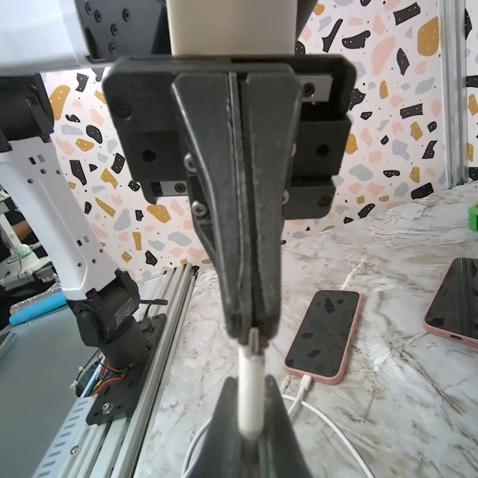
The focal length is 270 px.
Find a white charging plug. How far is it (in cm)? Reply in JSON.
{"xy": [250, 407], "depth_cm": 6.6}
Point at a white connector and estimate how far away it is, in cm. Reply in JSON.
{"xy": [304, 379], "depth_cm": 31.7}
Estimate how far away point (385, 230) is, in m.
0.557
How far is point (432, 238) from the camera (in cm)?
48.3
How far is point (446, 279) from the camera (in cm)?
37.2
